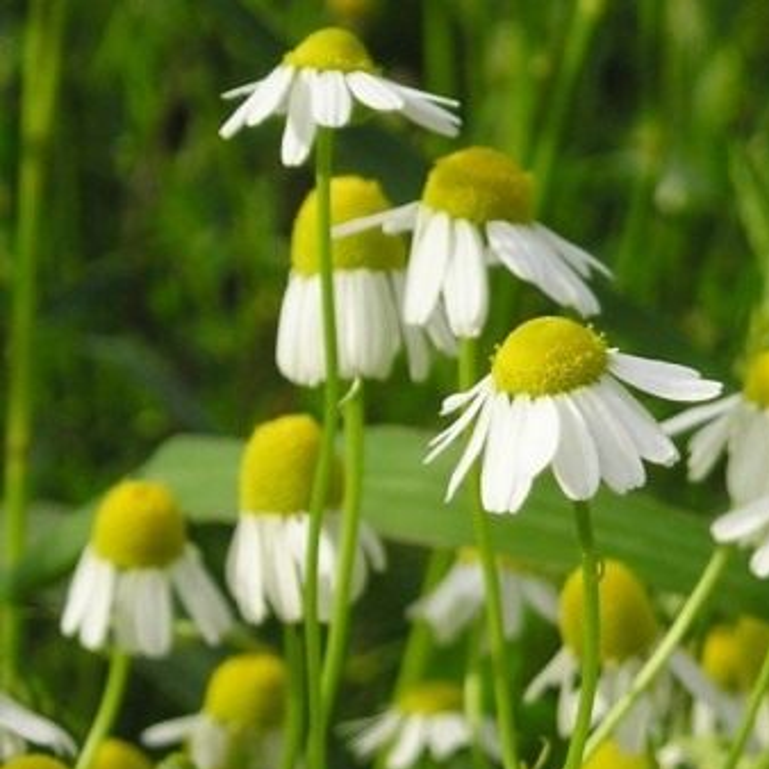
Question: What's the spatial distance between pixel 283,465 and the yellow disc floret at 351,244 (centimetres)? Number only.
Answer: 2.3

Question: From this vantage point, how far off is the flower head in profile at 563,415 (centimetres)? Number only.
Answer: 26.8

Question: Which is closest to the camera between pixel 428,497 and pixel 456,178?
Answer: pixel 456,178

Question: What's the range from the camera to the yellow disc floret at 351,244 (centimetres)? Number only.
Answer: 29.5

Question: Length of the straight line joining pixel 456,178 and the flower head in profile at 563,415 (centimetres)? Number only.
Answer: 2.9

Question: How far back from the lens is pixel 283,465 (centimetres)? Number only.
Answer: 30.9

